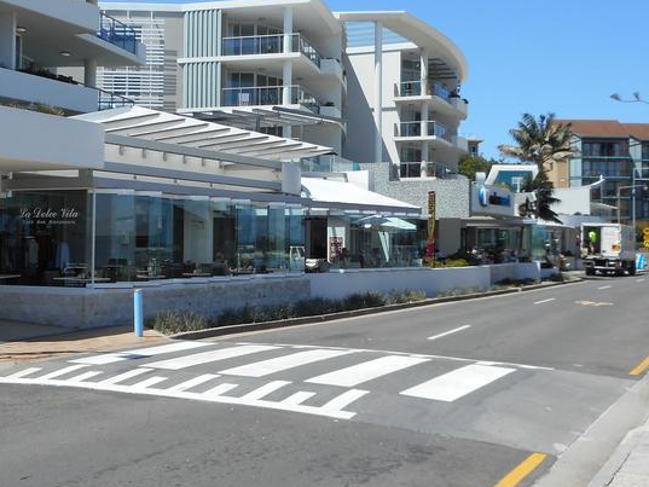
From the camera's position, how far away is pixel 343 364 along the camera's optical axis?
44.2 feet

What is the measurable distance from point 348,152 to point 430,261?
913 inches

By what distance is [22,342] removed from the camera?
15903 mm

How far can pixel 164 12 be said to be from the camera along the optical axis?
178 feet

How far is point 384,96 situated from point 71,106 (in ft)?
103

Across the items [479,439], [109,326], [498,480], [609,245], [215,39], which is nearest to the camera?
[498,480]

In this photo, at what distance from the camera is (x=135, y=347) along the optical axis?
15618 mm

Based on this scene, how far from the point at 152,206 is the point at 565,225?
59.4 m

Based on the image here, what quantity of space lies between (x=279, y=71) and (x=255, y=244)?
29539 mm

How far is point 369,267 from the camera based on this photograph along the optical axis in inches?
1220

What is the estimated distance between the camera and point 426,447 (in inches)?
337

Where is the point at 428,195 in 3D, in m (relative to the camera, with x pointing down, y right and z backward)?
(-2.48, 5.24, -45.06)

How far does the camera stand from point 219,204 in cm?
2328

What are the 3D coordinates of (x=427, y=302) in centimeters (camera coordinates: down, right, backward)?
(196, 342, -3003)

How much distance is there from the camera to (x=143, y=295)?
61.7ft

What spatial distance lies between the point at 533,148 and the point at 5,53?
4646 cm

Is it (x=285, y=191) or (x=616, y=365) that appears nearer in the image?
(x=616, y=365)

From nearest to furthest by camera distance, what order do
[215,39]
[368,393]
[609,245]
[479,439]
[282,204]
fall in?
[479,439] → [368,393] → [282,204] → [215,39] → [609,245]

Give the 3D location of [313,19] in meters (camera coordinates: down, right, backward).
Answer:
(-13.58, -0.67, -53.00)

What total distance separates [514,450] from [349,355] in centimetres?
596

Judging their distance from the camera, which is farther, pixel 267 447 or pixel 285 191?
pixel 285 191

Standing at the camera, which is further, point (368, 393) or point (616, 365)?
point (616, 365)

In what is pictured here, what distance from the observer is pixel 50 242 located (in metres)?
19.4
